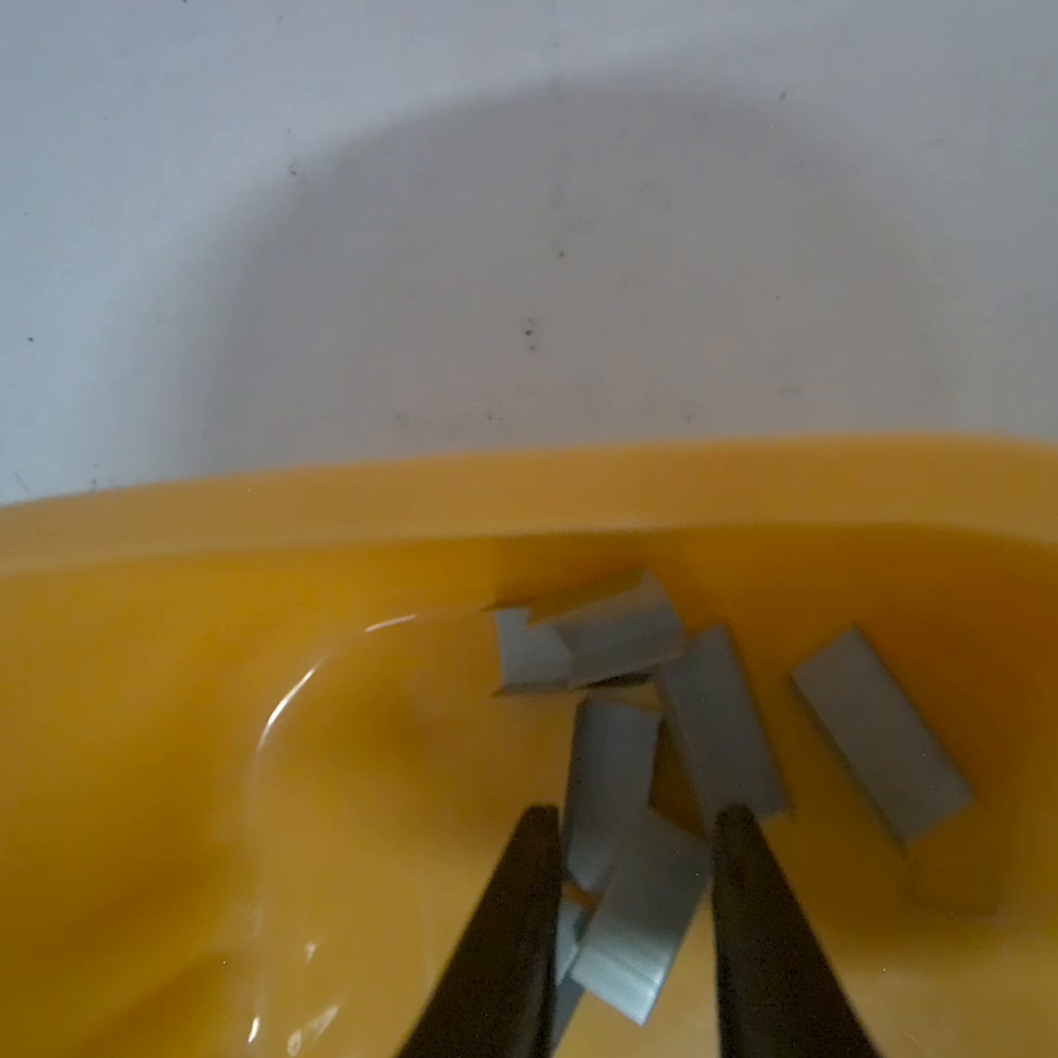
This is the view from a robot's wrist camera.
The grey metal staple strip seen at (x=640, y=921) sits 4.0in from the camera.
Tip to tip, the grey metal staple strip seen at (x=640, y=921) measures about 1.0in.
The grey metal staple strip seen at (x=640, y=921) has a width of 0.5in.
